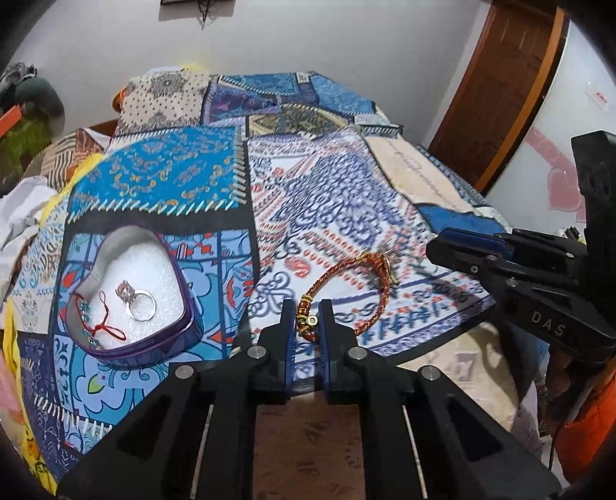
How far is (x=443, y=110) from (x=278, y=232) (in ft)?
7.52

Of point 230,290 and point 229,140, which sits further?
point 229,140

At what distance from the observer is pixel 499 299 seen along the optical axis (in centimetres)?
8.3

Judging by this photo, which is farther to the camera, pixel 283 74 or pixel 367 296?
pixel 283 74

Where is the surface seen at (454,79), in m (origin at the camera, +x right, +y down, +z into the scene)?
(1.290, -1.495, 1.384)

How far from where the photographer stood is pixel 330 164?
0.753 feet

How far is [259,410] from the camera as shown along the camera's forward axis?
8.5cm

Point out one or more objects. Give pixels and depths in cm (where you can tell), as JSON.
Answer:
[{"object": "red string bracelet", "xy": [98, 327]}, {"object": "brown door", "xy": [496, 89]}, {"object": "red-and-gold cord bracelet", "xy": [346, 285]}, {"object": "purple heart-shaped box", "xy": [127, 292], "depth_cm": 11.8}]

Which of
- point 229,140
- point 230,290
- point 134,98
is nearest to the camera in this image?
point 230,290

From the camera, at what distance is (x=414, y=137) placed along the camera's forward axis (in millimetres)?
1902

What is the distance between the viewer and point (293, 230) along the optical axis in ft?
0.55

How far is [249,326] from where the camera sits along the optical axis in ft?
0.39

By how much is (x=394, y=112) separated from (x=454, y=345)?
2.00m

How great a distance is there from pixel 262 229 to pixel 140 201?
0.428ft

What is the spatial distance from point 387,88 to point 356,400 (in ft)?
6.30

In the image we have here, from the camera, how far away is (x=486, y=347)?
0.10m

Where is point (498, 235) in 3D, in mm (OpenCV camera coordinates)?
(148, -10, 141)

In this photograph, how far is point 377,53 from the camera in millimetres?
1153
